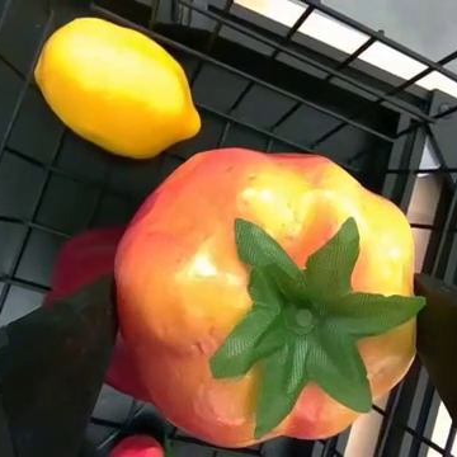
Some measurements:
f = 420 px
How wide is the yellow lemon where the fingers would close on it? About 7.0 cm.
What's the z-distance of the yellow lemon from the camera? About 16.6 cm.
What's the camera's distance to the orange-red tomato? About 8.7 cm.
